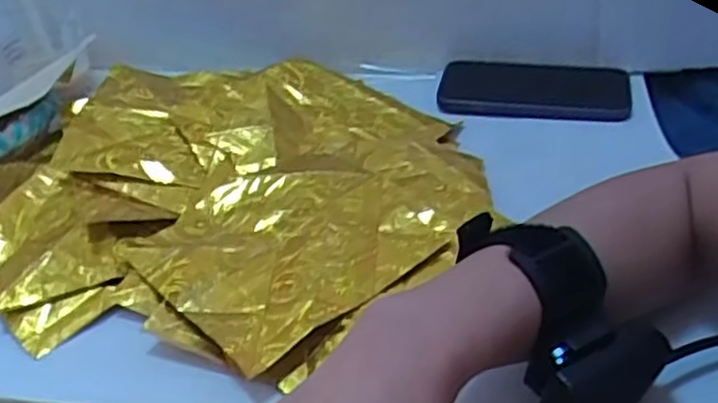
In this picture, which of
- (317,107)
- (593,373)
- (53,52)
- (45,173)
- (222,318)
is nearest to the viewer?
(593,373)

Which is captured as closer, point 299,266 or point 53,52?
point 299,266

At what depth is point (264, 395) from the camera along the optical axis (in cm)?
37.5

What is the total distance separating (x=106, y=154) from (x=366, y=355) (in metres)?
0.304

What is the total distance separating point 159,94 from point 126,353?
227 millimetres

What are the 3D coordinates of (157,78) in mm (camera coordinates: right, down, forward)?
(-159, -97, 585)

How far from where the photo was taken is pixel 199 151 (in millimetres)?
516

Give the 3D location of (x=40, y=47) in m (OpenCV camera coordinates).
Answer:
(-0.292, -0.142, 0.685)

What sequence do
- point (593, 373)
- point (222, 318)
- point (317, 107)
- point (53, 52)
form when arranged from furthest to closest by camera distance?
1. point (53, 52)
2. point (317, 107)
3. point (222, 318)
4. point (593, 373)

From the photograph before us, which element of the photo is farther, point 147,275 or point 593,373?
point 147,275

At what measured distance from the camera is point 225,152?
1.683 ft

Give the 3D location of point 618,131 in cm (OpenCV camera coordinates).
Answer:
(19.4, -5.2, 55.9)

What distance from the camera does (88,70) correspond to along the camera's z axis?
0.720 m

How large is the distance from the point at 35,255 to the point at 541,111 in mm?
372

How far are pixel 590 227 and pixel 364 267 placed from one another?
0.427 feet

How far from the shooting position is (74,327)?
0.426 m

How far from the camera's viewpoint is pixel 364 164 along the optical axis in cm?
49.2

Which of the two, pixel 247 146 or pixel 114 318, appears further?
pixel 247 146

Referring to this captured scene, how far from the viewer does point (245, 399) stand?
0.378 meters

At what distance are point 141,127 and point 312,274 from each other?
0.665 feet

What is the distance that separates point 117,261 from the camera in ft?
1.469

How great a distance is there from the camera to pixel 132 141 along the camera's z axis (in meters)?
0.522
